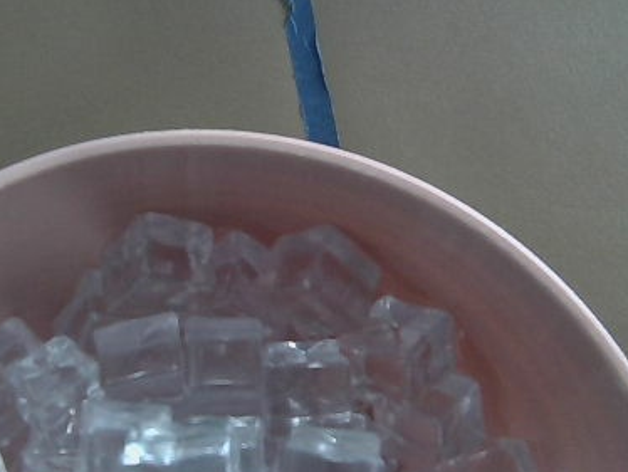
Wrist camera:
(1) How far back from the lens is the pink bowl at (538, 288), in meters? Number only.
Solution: 0.157
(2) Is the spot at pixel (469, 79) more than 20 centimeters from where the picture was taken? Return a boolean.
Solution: true
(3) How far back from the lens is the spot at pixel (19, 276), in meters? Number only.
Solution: 0.198
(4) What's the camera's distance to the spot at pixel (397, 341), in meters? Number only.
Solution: 0.208
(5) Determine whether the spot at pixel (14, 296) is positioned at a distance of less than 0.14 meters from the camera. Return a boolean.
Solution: false
